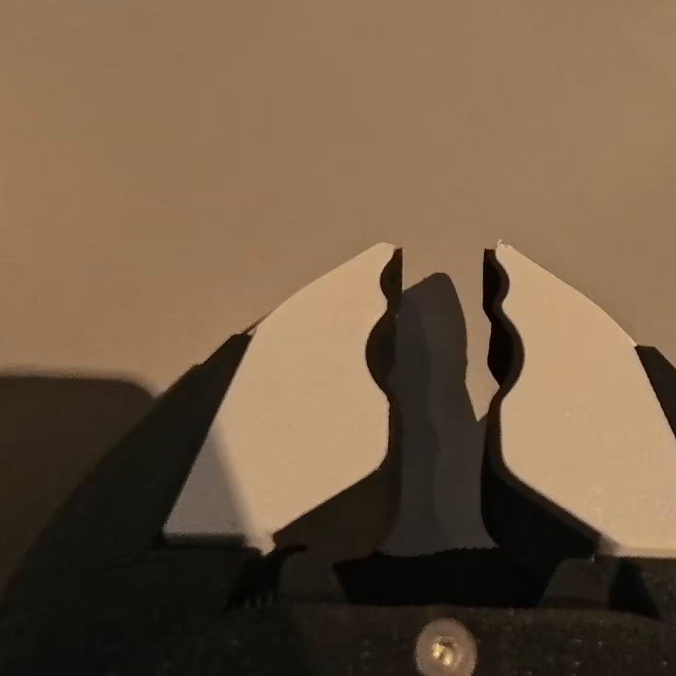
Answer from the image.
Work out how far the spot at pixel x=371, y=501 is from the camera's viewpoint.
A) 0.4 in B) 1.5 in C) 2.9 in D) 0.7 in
C) 2.9 in
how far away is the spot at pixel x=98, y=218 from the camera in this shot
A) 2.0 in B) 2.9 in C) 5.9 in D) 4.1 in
C) 5.9 in
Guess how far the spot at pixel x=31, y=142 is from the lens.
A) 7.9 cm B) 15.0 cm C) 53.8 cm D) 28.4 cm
B) 15.0 cm
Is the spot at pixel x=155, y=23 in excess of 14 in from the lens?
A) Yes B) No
B) No
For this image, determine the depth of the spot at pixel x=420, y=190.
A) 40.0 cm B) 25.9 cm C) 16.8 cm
C) 16.8 cm
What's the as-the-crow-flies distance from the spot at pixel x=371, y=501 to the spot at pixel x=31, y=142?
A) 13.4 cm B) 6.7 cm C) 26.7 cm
A) 13.4 cm
